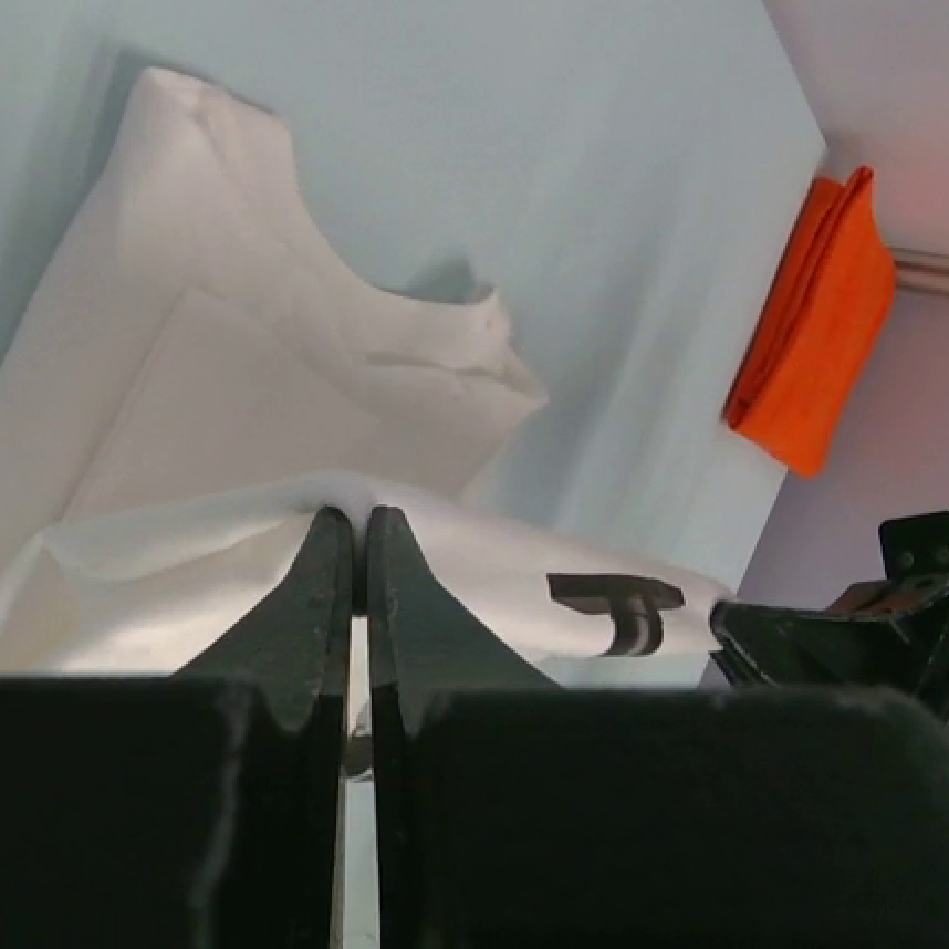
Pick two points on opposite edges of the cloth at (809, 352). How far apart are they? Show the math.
True size ~ 21.3 cm
Edge pixels: (771, 451), (873, 187)
Apparent size = sqrt((873 - 771)**2 + (451 - 187)**2) = 283 px
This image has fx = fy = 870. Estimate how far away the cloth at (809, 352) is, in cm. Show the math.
Depth = focal length * true size / apparent size = 870 * 21.3 / 283 = 65.5 cm
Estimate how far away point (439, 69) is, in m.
0.33
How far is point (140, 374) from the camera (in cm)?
26.5
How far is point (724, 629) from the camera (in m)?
0.33
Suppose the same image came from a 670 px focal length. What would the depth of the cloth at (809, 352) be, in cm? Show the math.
Depth = focal length * true size / apparent size = 670 * 21.3 / 283 = 50.4 cm
